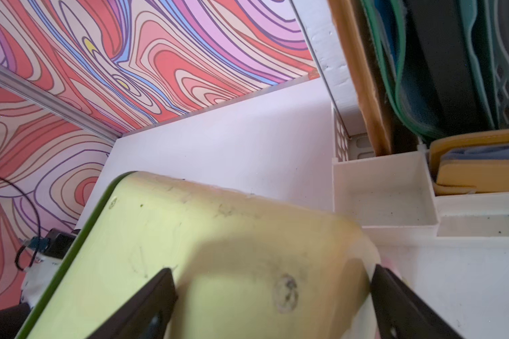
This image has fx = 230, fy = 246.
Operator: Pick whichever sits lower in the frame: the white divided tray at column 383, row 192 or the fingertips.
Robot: The fingertips are lower in the frame.
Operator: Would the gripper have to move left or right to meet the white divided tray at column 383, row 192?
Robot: Right, judging by the image.
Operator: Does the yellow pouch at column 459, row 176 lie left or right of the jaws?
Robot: Right, judging by the image.
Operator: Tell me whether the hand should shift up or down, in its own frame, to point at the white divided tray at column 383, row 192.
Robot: It's down.
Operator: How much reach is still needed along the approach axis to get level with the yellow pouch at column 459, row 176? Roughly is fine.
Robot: Roughly 9 cm.
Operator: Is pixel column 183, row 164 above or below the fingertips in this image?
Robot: Pixel column 183, row 164 appears above the fingertips in the image.
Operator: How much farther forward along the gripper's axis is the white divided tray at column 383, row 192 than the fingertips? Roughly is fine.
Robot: It's 17 cm.
